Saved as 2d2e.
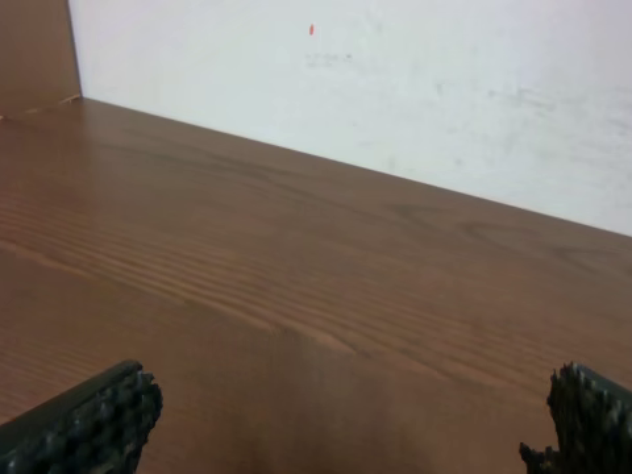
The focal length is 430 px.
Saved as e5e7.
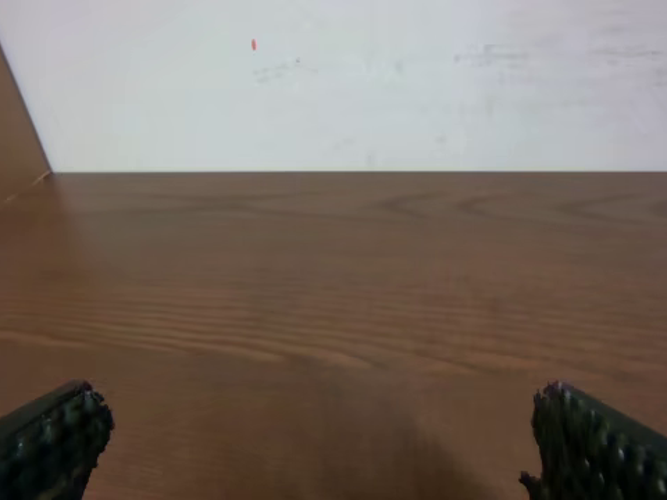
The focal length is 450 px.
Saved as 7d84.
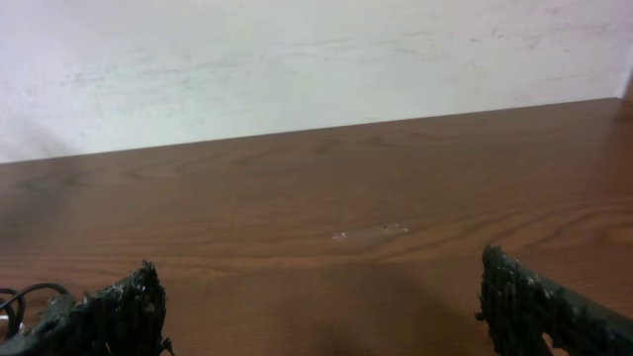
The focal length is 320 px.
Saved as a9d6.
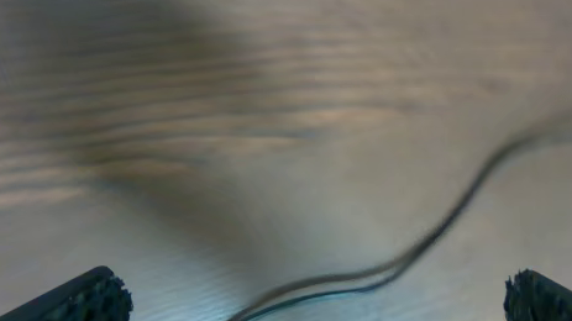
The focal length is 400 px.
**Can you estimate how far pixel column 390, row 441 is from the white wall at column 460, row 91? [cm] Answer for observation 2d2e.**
About 43.3 cm

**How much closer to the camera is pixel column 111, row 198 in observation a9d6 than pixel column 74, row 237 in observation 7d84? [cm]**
14.9 cm

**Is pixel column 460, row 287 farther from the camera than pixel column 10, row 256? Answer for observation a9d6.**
Yes

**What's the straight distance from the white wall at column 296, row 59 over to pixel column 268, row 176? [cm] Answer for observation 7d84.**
About 21.4 cm

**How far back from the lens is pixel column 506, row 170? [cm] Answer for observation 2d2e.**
About 56.0 cm

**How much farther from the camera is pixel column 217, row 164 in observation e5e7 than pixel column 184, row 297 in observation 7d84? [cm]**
33.2 cm

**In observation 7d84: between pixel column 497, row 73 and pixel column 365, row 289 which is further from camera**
Pixel column 497, row 73

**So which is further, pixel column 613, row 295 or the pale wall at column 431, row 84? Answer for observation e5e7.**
The pale wall at column 431, row 84

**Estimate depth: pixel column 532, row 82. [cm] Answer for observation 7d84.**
About 57.6 cm

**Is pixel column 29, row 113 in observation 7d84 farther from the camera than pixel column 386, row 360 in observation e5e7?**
Yes

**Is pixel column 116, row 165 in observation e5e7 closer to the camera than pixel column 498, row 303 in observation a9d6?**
No

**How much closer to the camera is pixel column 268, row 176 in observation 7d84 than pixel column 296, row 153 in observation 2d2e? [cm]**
14.9 cm

